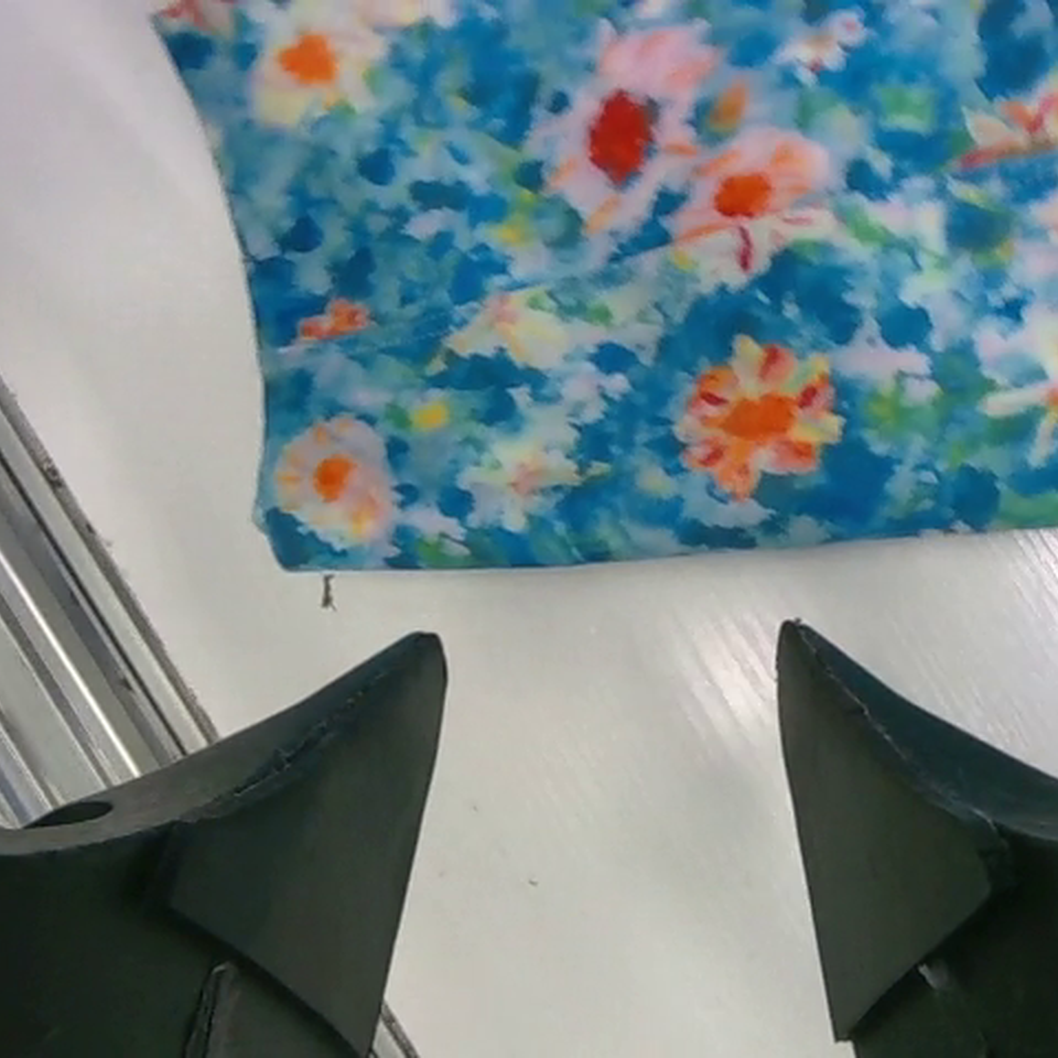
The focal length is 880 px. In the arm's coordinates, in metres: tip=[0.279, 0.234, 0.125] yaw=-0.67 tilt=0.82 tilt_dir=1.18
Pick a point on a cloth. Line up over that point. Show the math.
Cloth: at (651, 276)
Going straight down, the gripper lands at: (718, 573)
Error right in the picture ≈ -0.015 m
Error up in the picture ≈ 0.079 m
Picture right, in the arm's axes = (cos(yaw), sin(yaw)) = (cos(-0.67), sin(-0.67)) = (0.784, -0.621)
Picture up, in the arm's axes = (-sin(yaw), cos(yaw)) = (0.621, 0.784)
Move = error right × picture right + error up × picture up = -0.015 × (0.784, -0.621) + 0.079 × (0.621, 0.784) = (0.037, 0.071) m
New position = tip + move = (0.279, 0.234) + (0.037, 0.071) = (0.316, 0.305) m
Distance to move = √(0.037² + 0.071²) = 0.080 m
Lined up before the move (within 0.02 m)? 0.080 ≥ 0.02, so no
